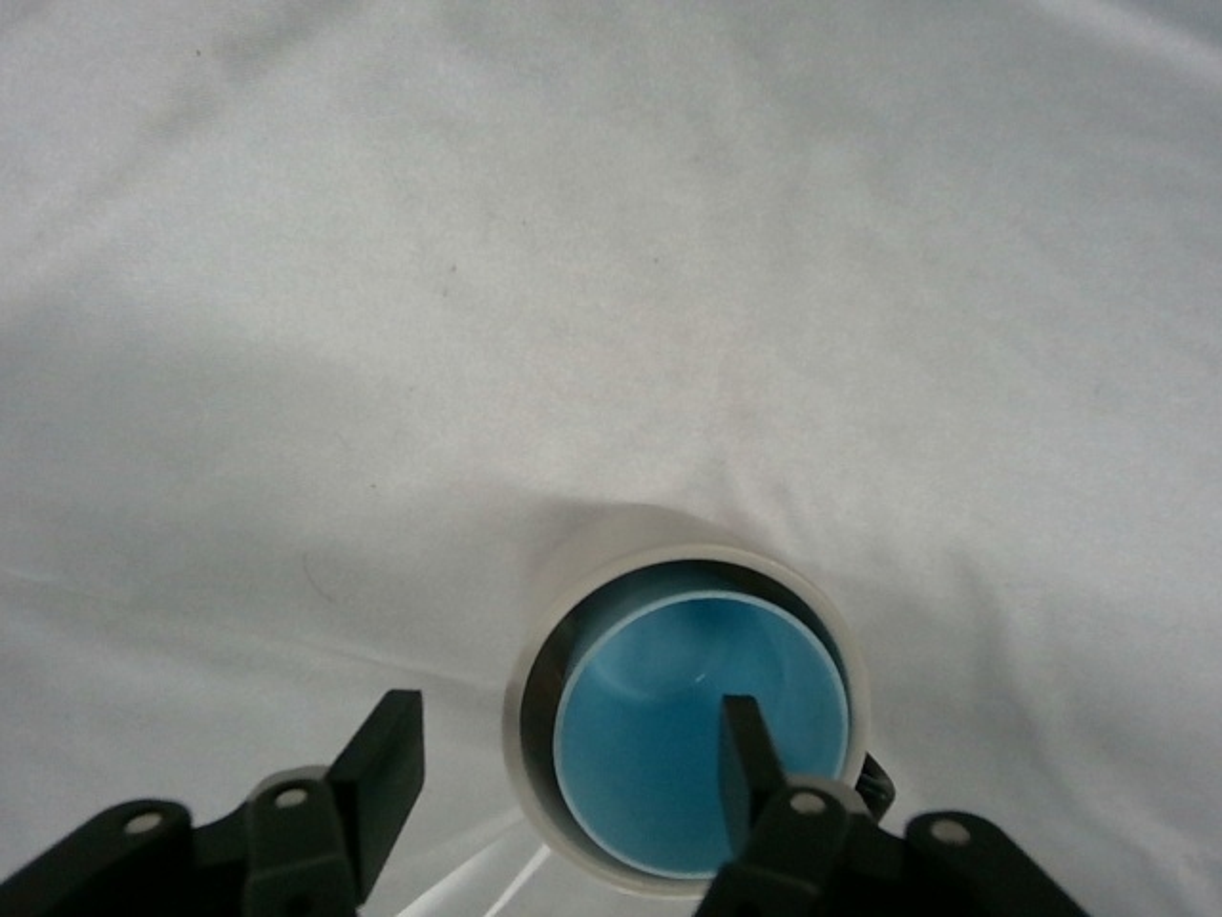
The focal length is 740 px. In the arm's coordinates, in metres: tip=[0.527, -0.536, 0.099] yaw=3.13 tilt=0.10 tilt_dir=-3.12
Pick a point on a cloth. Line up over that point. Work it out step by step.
Cloth: at (611, 251)
Where the gripper would land: (566, 700)
Error right in the picture ≈ 0.022 m
Error up in the picture ≈ 0.128 m
Picture right, in the arm's axes = (cos(yaw), sin(yaw)) = (cos(3.13), sin(3.13)) = (-1.000, 0.012)
Picture up, in the arm's axes = (-sin(yaw), cos(yaw)) = (-0.012, -1.000)
Move = error right × picture right + error up × picture up = 0.022 × (-1.000, 0.012) + 0.128 × (-0.012, -1.000) = (-0.024, -0.128) m
Goal = tip + move = (0.527, -0.536) + (-0.024, -0.128) = (0.503, -0.664) m
Length of the move = √((-0.024)² + (-0.128)²) = 0.130 m
Lined up before the move (within 0.02 m)? 0.130 ≥ 0.02, so no
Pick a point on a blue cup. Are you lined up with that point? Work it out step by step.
Blue cup: at (697, 734)
Where the gripper would land: (566, 700)
Error right in the picture ≈ 0.042 m
Error up in the picture ≈ -0.030 m
Picture right, in the arm's axes = (cos(yaw), sin(yaw)) = (cos(3.13), sin(3.13)) = (-1.000, 0.012)
Picture up, in the arm's axes = (-sin(yaw), cos(yaw)) = (-0.012, -1.000)
Move = error right × picture right + error up × picture up = 0.042 × (-1.000, 0.012) + (-0.030) × (-0.012, -1.000) = (-0.042, 0.031) m
Goal = tip + move = (0.527, -0.536) + (-0.042, 0.031) = (0.485, -0.505) m
Length of the move = √((-0.042)² + 0.031²) = 0.052 m
Lined up (within 0.02 m)? 0.052 ≥ 0.02, so no
